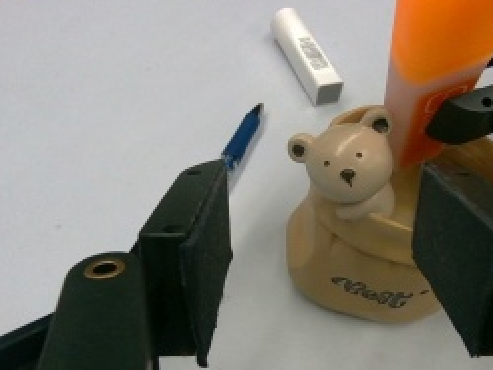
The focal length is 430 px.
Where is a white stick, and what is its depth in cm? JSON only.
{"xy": [305, 56], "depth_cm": 30.0}
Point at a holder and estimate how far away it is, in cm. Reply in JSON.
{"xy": [358, 239], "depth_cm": 15.9}
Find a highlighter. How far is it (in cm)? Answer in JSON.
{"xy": [442, 44], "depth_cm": 11.0}
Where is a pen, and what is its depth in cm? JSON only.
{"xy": [243, 138], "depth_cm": 26.4}
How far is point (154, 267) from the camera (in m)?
0.08
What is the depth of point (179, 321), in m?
0.08
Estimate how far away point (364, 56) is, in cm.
34.0
